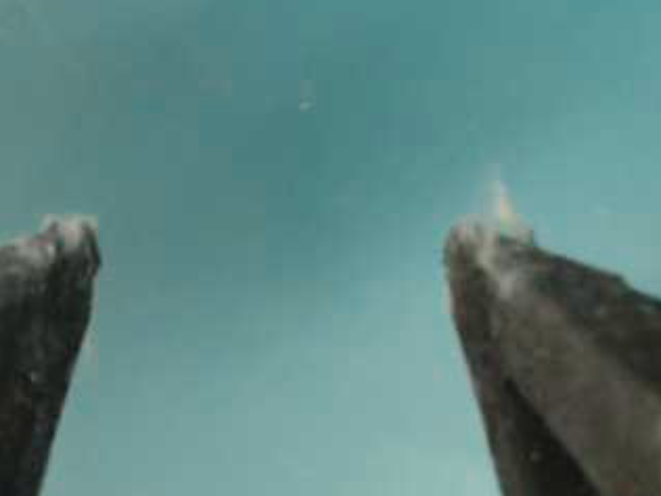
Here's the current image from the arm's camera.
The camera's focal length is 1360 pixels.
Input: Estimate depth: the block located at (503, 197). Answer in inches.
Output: 11.5 inches
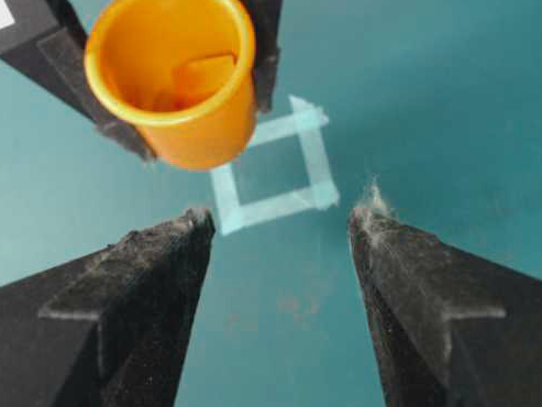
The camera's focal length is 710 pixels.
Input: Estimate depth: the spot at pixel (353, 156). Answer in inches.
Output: 15.6 inches
